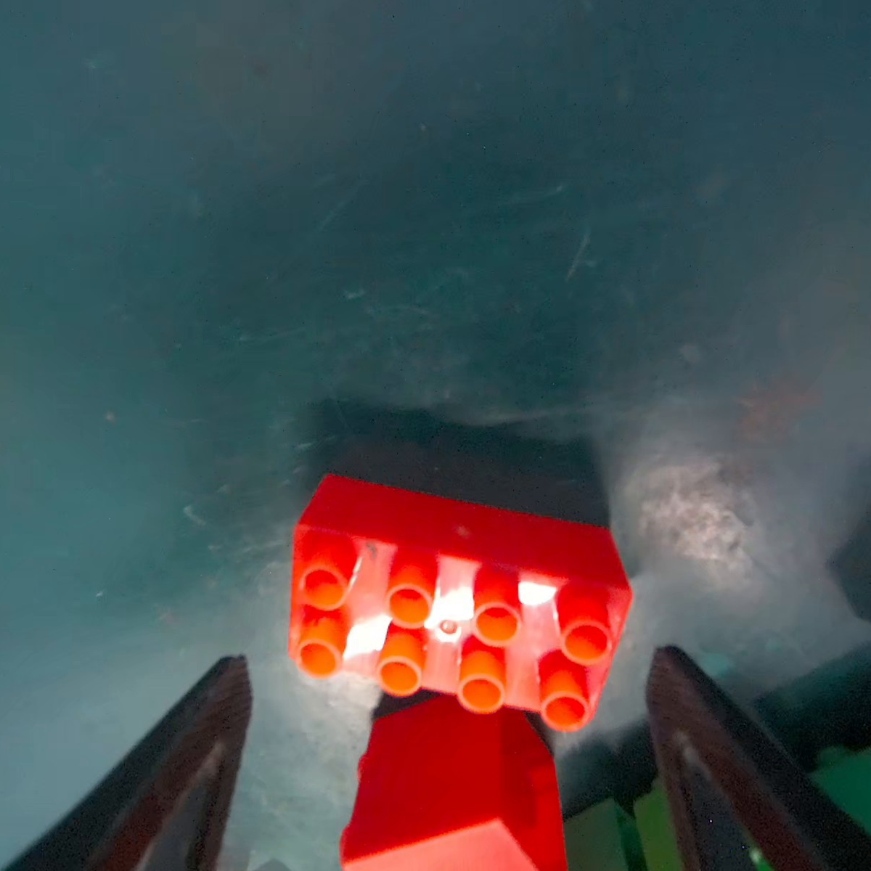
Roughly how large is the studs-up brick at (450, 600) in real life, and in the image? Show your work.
Actual size ≈ 6.0 cm
Edge pixels: (292, 567), (620, 637)
Size in pixels = √((620 − 292)² + (637 − 567)²) = 335 px
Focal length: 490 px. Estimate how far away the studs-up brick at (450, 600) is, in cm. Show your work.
Distance from the camera = focal length × actual size / size in pixels = 490 × 6.0 / 335 = 8.8 cm
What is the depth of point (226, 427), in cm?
10.7
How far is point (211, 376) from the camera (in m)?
0.10
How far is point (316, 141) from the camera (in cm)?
8.6
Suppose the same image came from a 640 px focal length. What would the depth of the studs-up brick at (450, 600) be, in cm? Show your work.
Distance from the camera = focal length × actual size / size in pixels = 640 × 6.0 / 335 = 11.5 cm
